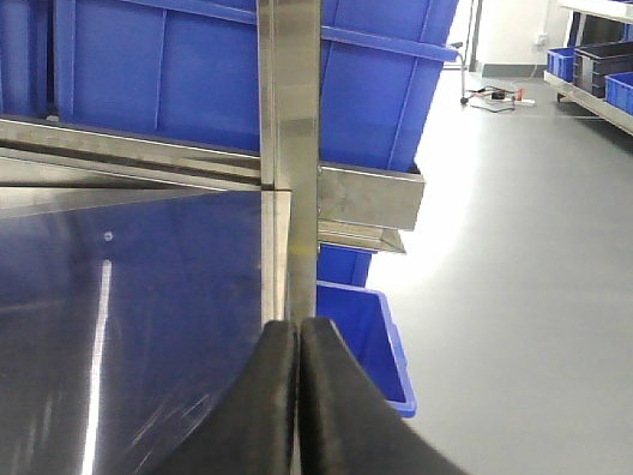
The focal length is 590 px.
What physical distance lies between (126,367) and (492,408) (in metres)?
1.31

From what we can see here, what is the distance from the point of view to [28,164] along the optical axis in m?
0.66

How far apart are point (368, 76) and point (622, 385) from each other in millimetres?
1304

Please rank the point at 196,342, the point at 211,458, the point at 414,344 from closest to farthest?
the point at 211,458 < the point at 196,342 < the point at 414,344

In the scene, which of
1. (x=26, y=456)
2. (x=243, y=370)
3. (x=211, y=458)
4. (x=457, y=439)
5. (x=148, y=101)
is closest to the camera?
(x=211, y=458)

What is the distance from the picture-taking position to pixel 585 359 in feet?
5.60

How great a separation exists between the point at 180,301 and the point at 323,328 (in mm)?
348

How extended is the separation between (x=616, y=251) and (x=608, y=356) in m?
0.76

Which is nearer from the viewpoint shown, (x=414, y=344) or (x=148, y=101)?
(x=148, y=101)

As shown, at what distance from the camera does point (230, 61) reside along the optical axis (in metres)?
0.69

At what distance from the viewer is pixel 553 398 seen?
1.55m

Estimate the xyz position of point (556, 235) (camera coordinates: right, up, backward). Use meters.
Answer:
(0.971, 0.009, -2.448)

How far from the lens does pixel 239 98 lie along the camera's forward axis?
70.7cm

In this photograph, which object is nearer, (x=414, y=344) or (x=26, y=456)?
(x=26, y=456)

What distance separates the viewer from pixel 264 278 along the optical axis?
0.48 m

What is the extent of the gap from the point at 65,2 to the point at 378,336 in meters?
0.82

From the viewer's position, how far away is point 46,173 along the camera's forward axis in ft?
2.17

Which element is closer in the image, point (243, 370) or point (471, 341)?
point (243, 370)

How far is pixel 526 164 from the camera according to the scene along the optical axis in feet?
10.61

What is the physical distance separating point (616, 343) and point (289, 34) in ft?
5.17

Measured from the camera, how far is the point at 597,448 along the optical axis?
4.606ft

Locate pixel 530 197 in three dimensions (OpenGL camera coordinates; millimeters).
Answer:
(998, 190, -2811)

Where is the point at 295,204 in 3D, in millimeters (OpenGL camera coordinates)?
(-25, 38, -671)
